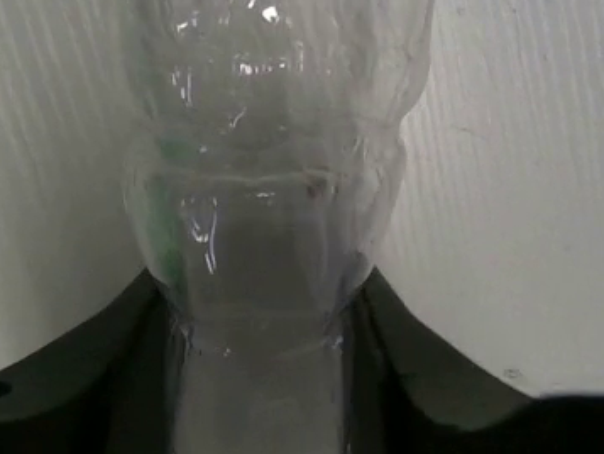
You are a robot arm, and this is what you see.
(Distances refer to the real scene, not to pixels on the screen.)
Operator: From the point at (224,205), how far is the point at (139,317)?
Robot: ~2.1 inches
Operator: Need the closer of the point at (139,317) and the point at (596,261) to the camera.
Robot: the point at (139,317)
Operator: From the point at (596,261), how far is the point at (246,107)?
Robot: ~3.9 inches
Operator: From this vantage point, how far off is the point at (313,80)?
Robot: ~6.2 inches
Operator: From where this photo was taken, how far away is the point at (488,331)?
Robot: ~6.9 inches
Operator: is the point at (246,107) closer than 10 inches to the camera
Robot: yep
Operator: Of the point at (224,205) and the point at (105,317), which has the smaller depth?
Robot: the point at (105,317)
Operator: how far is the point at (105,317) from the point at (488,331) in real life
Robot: ~4.2 inches
